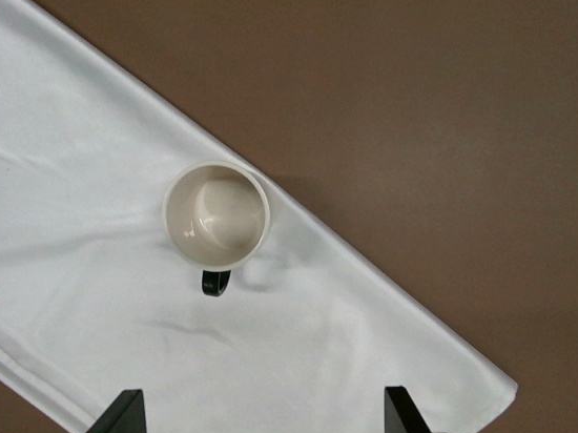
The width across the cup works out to 8.7 cm.
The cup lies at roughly 36.2 cm from the camera.
